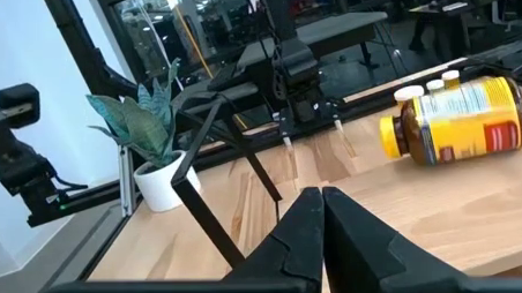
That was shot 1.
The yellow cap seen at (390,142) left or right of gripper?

Right.

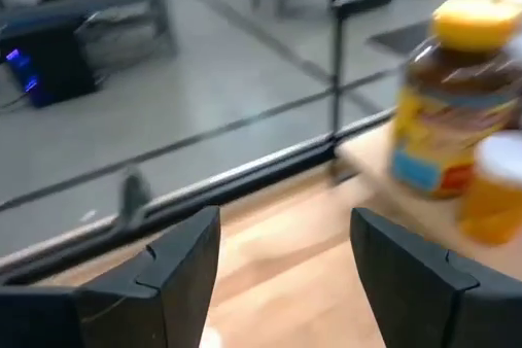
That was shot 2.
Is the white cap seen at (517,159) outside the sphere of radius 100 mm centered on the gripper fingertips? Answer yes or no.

Yes.

